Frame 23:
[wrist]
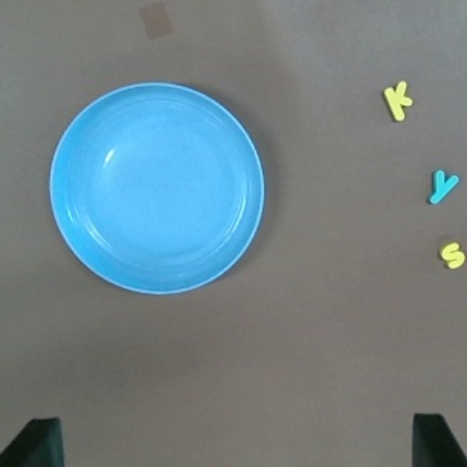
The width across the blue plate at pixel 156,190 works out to 19.9cm.
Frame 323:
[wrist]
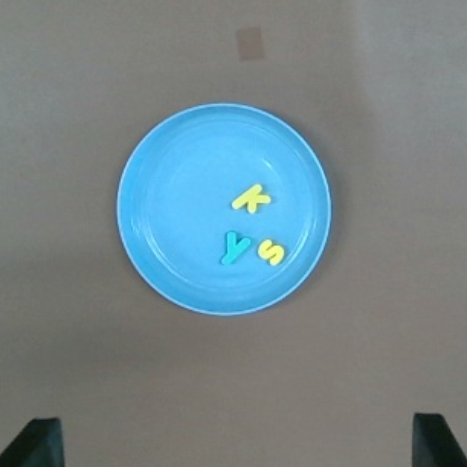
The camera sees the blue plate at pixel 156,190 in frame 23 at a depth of 56.6cm.
